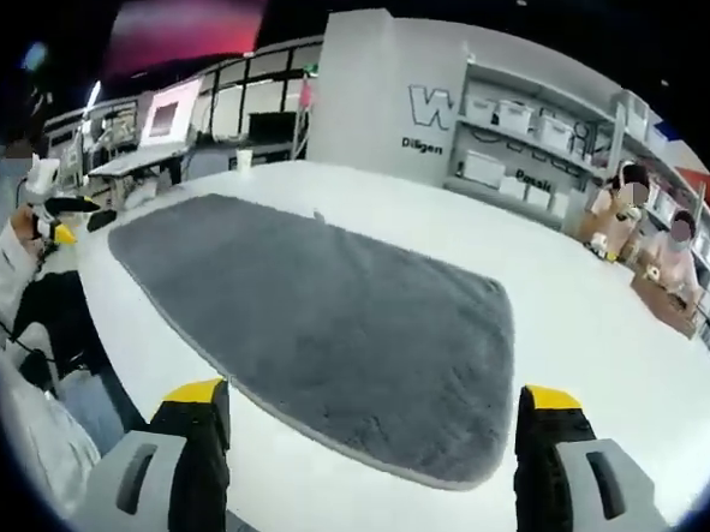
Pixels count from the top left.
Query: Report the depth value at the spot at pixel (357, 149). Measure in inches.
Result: about 110.6 inches
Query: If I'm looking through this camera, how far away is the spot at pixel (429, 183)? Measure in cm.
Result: about 264.6 centimetres
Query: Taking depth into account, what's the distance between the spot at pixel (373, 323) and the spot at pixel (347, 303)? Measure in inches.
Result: about 1.6 inches
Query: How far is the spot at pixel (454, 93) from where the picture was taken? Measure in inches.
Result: about 82.8 inches
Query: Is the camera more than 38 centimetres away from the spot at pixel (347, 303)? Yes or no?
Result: no
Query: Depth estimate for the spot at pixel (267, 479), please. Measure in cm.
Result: about 11.3 centimetres
